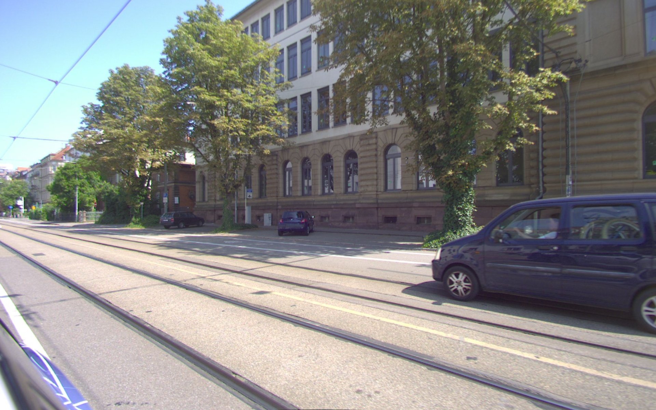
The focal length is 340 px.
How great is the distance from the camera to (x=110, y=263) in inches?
354

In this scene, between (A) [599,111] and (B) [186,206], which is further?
(B) [186,206]

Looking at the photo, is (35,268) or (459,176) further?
(459,176)

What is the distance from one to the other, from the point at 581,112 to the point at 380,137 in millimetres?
10444

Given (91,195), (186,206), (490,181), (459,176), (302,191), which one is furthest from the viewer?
(91,195)

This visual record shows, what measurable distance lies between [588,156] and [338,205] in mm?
14046

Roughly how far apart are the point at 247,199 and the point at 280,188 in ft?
15.4

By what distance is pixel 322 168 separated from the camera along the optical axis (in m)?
25.8

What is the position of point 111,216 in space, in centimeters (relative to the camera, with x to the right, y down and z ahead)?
(-2602, 149, 4185)

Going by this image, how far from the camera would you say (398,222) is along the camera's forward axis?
20.7 metres

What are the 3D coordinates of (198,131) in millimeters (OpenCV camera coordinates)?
(-8195, -4663, 22458)

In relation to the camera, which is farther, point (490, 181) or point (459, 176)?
point (490, 181)

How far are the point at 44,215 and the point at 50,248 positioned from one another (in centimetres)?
7214

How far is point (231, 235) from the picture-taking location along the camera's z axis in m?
19.7

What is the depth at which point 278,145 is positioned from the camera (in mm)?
25540

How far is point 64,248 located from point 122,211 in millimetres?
32419

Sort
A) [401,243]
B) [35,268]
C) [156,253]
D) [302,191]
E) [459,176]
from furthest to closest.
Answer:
1. [302,191]
2. [401,243]
3. [459,176]
4. [156,253]
5. [35,268]

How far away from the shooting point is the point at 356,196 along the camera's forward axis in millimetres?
23183

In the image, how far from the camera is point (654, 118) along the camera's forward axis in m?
13.5

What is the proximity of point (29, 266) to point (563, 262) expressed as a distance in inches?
450

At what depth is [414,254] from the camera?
10.5 m

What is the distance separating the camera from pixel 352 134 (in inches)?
922

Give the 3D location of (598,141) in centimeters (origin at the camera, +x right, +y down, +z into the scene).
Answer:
(1152, -251, 1423)
